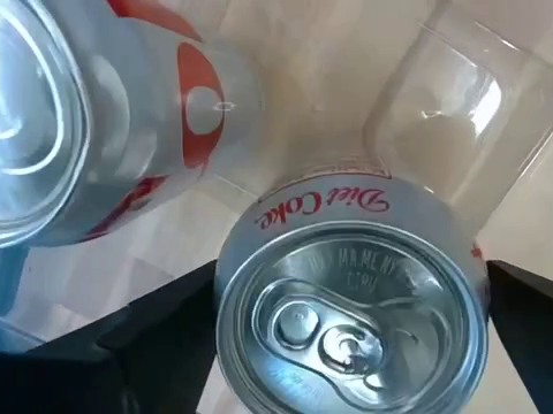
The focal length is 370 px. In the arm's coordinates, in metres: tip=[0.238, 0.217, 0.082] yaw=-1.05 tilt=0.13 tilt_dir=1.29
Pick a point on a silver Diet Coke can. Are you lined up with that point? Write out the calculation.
Silver Diet Coke can: pixel (350, 311)
Where the gripper would land: (360, 275)
Offset right in the picture: about -0.001 m
Offset up in the picture: about 0.006 m (measured parallel to the ground, though from here the point appears below the landing spot)
Picture right, in the arm's axes = (cos(yaw), sin(yaw)) = (cos(-1.05), sin(-1.05)) = (0.498, -0.867)
Picture up, in the arm's axes = (-sin(yaw), cos(yaw)) = (0.867, 0.498)
Move = offset right * picture right + offset up * picture up = -0.001 * (0.498, -0.867) + 0.006 * (0.867, 0.498) = (0.005, 0.004) m
New position = tip + move = (0.238, 0.217) + (0.005, 0.004) = (0.243, 0.221) m
Distance to move = sqrt(0.005^2 + 0.004^2) = 0.006 m
Lined up (within 0.02 m)? 0.006 < 0.02, so yes
